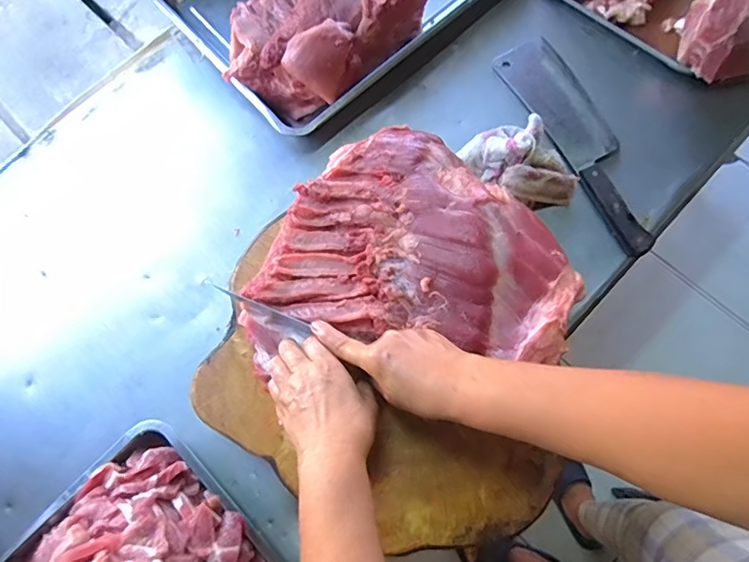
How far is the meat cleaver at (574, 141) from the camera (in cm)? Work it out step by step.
Edges: (513, 47), (653, 242)
Real size: about 33.9 cm
Size in pixels = sqrt((653 - 513)^2 + (242 - 47)^2) = 240 px
Focal length: about 490 px
Distance = focal length * real size / size in pixels = 490 * 33.9 / 240 = 69.2 cm
